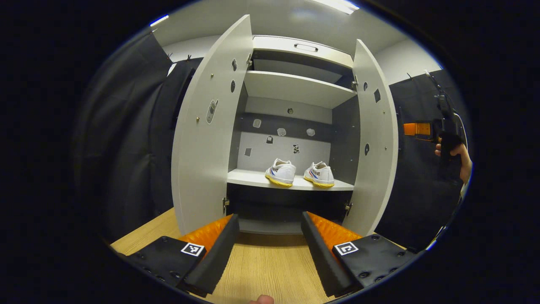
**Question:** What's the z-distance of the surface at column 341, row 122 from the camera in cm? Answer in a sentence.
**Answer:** The scene depth at the surface at column 341, row 122 is 58.0 cm.

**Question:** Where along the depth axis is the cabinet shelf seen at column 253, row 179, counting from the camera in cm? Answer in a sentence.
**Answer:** The cabinet shelf seen at column 253, row 179 has a depth from the camera of 44.4 cm.

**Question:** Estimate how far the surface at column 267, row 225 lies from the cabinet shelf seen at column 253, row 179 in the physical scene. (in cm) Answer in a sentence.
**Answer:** A string stretched from the cabinet shelf seen at column 253, row 179 to the surface at column 267, row 225 would measure 21.1 cm.

